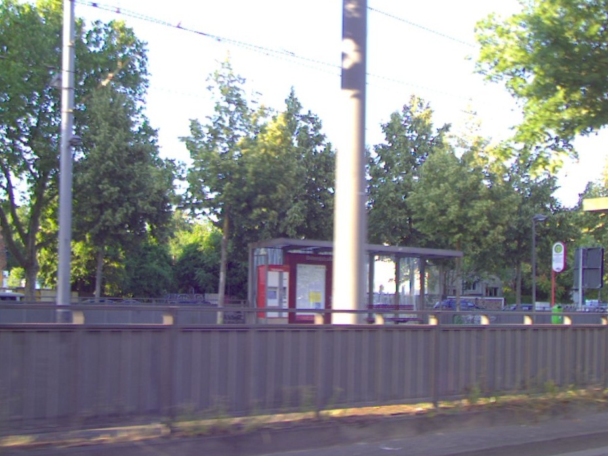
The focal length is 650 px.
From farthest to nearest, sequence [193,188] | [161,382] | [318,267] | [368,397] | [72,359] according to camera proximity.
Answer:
[318,267] → [193,188] → [368,397] → [161,382] → [72,359]

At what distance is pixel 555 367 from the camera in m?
7.68

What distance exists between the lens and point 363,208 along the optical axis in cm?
693

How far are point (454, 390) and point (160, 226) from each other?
24174 millimetres

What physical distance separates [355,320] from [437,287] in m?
65.2

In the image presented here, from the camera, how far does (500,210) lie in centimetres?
2341

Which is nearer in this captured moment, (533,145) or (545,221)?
(533,145)

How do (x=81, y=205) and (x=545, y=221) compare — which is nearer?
(x=81, y=205)

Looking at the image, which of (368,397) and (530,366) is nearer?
(368,397)

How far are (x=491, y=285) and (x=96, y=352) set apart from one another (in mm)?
80638

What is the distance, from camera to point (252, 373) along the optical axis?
529cm

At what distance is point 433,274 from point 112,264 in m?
36.4

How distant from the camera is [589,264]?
4788 centimetres

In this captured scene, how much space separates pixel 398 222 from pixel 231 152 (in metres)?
22.0

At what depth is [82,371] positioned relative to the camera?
4.46 metres

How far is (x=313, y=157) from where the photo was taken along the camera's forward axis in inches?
1304

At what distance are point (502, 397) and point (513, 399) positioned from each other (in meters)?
0.21

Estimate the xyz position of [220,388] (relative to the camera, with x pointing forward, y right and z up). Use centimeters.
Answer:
(512, -68, -125)

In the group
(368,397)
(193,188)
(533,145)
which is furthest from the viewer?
(193,188)

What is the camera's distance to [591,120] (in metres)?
9.28

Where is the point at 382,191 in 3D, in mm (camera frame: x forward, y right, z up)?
(36738, 4259, 1866)

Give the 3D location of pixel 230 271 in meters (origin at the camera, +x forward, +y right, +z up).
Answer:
(55.80, -6.47, -3.60)

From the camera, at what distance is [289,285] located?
20154mm
